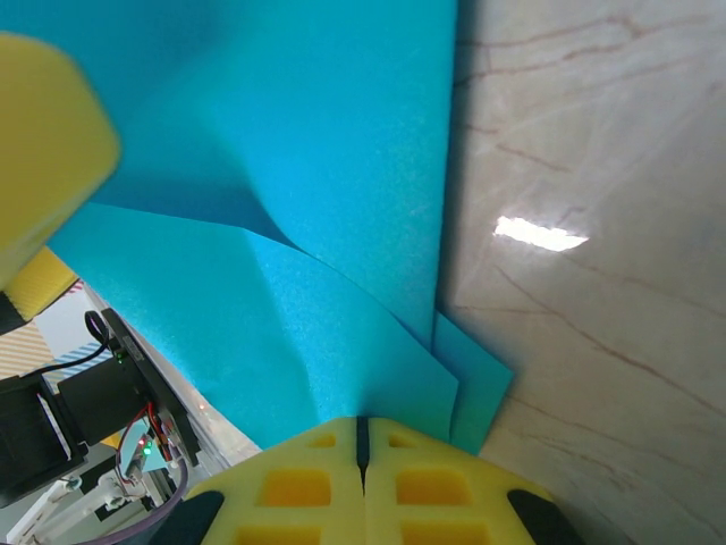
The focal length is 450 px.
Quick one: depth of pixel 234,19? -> Approx. 63 mm
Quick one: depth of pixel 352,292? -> Approx. 73 mm
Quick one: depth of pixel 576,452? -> Approx. 55 mm
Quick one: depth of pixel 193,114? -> Approx. 79 mm
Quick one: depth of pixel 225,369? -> Approx. 116 mm
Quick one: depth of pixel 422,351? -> Approx. 68 mm
